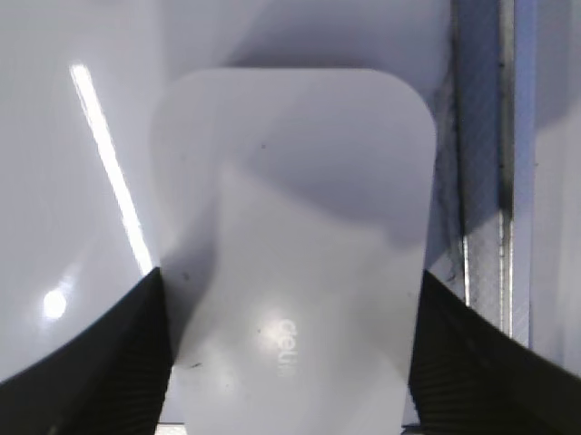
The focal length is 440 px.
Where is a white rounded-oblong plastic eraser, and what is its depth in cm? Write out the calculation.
Location: (293, 172)
Edges: (162, 251), (423, 251)
Size in the image = 423 − 162 = 261 px
Actual size ≈ 6.4 cm
Depth = focal length × actual size ÷ size in the image = 440 × 6.4 ÷ 261 = 10.8 cm
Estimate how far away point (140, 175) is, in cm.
14.8
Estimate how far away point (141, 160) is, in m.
0.145
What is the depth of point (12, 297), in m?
0.186
